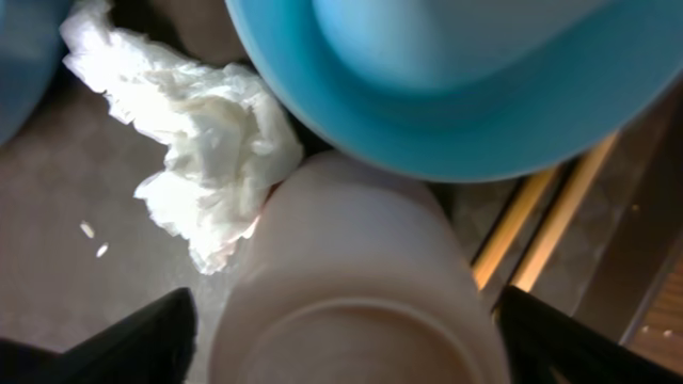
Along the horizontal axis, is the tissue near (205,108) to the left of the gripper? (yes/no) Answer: Yes
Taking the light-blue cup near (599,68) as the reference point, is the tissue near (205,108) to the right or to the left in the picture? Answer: left
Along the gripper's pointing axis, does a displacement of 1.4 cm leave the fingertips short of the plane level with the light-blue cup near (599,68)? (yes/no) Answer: Yes
